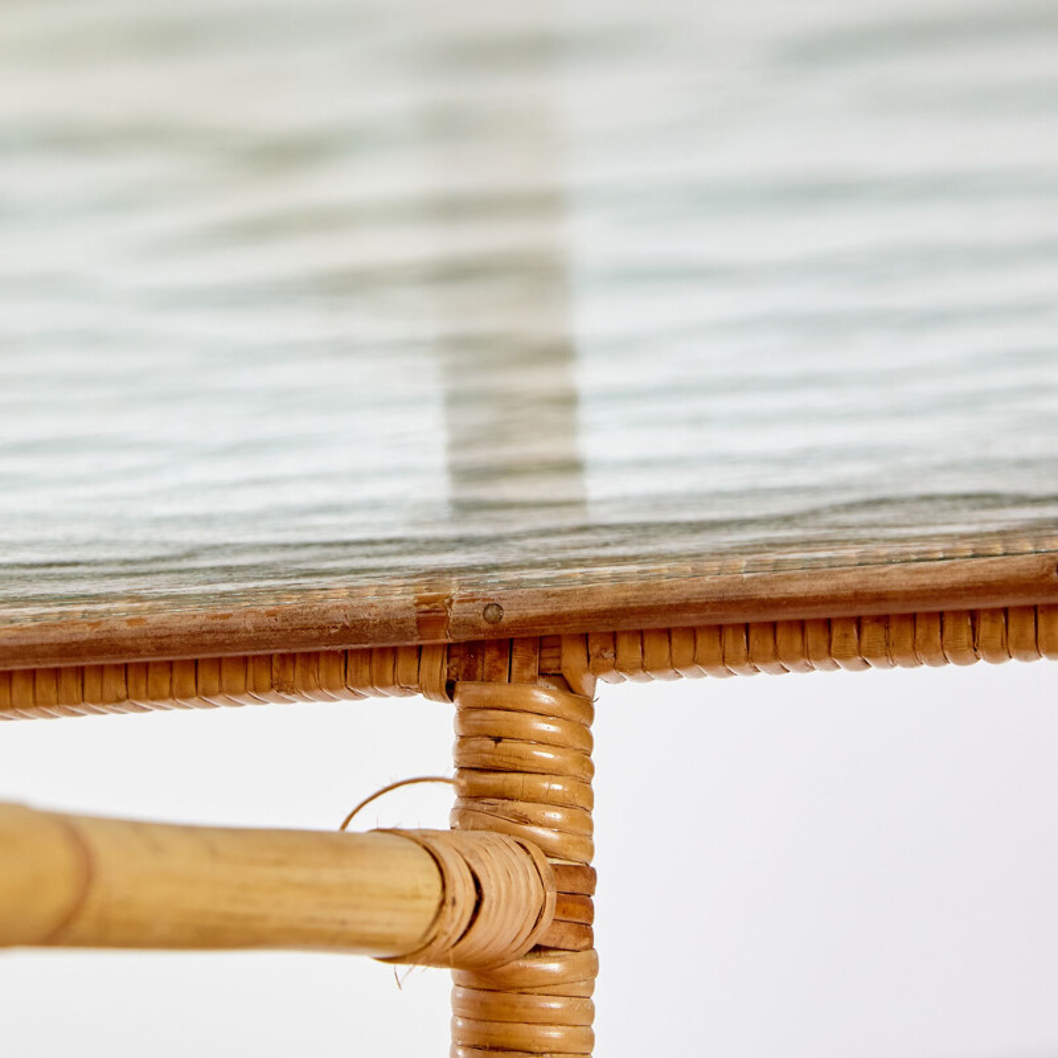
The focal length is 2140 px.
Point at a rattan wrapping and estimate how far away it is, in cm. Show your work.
Pixel: (484, 899)
Endpoints: (458, 966), (509, 837)
Span in pixels = √((509 - 458)² + (966 - 837)²) = 139 px
True span ≈ 2.8 cm
Distance = focal length · true span / span in pixels = 2140 · 2.8 / 139 = 43.1 cm
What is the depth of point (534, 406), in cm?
37.3
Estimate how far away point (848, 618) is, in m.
0.49
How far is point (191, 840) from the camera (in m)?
0.35
